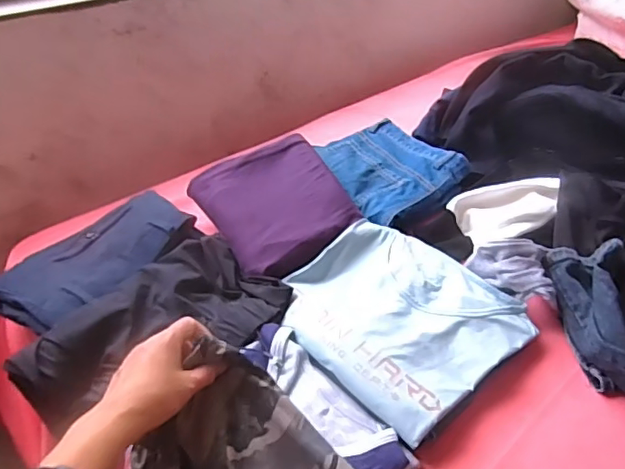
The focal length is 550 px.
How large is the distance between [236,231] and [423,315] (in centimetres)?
28.2

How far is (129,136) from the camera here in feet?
3.457

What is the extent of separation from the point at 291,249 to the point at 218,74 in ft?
1.720

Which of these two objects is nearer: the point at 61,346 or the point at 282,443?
the point at 282,443

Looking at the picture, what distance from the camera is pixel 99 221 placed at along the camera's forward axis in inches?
32.83

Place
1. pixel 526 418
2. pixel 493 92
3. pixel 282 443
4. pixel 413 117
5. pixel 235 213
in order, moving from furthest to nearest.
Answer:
1. pixel 413 117
2. pixel 493 92
3. pixel 235 213
4. pixel 526 418
5. pixel 282 443

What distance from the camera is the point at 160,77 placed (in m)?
1.034

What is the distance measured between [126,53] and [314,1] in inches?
17.66

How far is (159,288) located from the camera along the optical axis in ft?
2.364

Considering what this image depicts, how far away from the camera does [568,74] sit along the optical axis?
0.874 m

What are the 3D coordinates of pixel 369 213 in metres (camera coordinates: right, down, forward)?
(0.087, -0.031, 0.815)

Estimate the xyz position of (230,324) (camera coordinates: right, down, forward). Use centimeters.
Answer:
(-9.8, 11.0, 67.5)

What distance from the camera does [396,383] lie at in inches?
23.38

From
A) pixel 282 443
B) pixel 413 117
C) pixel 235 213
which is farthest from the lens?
pixel 413 117

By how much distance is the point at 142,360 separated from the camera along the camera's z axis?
20.11 inches

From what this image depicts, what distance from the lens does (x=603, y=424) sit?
598 millimetres

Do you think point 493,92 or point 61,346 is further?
point 493,92

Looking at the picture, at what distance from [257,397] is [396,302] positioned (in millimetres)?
218

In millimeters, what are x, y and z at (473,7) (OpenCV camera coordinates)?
(447, -630, 1472)

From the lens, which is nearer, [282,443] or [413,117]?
[282,443]

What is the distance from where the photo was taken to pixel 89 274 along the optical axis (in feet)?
2.423

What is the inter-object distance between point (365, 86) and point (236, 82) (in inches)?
15.73

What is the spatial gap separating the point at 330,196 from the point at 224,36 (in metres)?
0.484
